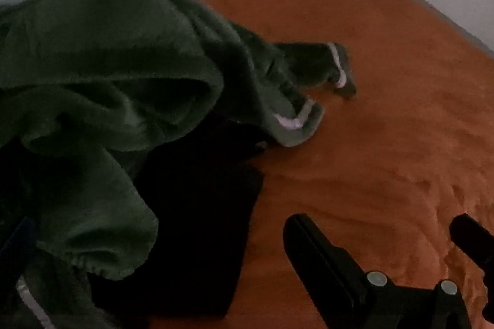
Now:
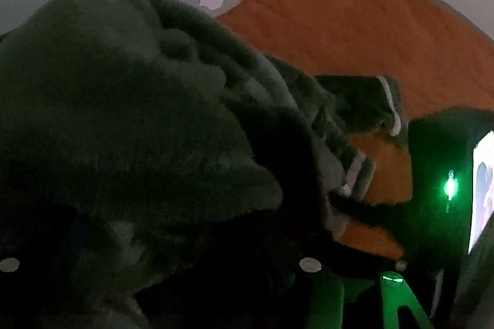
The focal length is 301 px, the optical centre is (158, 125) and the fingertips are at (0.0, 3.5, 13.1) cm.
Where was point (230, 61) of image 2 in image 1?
[196, 20]
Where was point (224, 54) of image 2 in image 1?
[191, 10]
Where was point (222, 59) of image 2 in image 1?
[190, 14]
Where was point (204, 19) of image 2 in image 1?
out of view
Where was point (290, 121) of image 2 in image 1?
[235, 51]
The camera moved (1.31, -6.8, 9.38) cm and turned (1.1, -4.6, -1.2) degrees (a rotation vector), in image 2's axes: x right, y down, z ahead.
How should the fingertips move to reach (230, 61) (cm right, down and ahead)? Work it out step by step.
Same point in image 1: (196, 20)
Lens distortion: too large to triangulate
Depth ≈ 24.5 cm
Right of the camera ≈ 6.1 cm
Down from the camera ≈ -5.4 cm
Offset = (right, down, depth) - fingertips = (6.1, -5.4, 24.5) - (0.0, 3.5, 13.1) = (6.1, -8.9, 11.4) cm
Between the fingers? no
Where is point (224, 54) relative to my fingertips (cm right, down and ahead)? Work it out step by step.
Same point in image 1: (191, 10)
Lens distortion: too large to triangulate
Depth ≈ 24.4 cm
Right of the camera ≈ 5.5 cm
Down from the camera ≈ -6.0 cm
Offset = (right, down, depth) - fingertips = (5.5, -6.0, 24.4) - (0.0, 3.5, 13.1) = (5.5, -9.5, 11.3) cm
Between the fingers? no
